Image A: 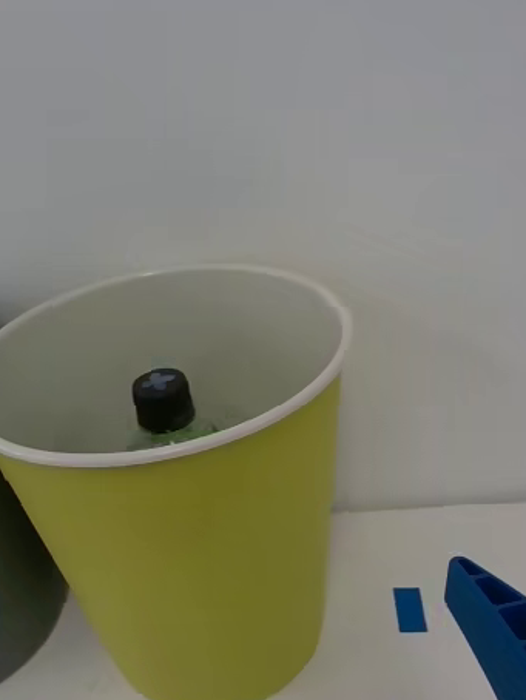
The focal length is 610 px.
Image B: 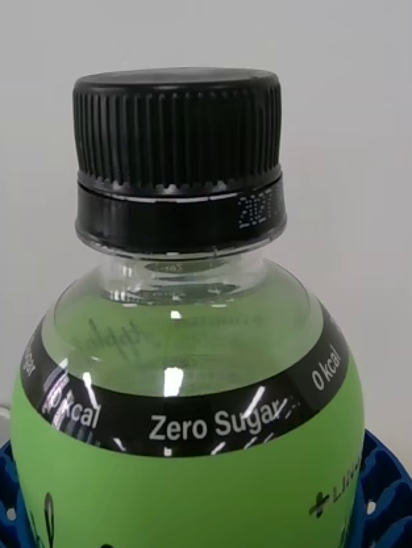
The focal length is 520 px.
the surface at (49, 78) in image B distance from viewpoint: 25.7 centimeters
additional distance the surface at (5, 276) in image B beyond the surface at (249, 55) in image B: 7.1 centimeters
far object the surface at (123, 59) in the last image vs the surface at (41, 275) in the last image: the surface at (41, 275) in the last image
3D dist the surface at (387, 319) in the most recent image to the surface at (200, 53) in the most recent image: 17.2 centimeters
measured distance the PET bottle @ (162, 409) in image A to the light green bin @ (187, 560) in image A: 7.4 centimeters
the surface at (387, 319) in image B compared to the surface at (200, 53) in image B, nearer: the surface at (200, 53) in image B
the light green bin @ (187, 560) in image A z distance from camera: 27.4 centimeters
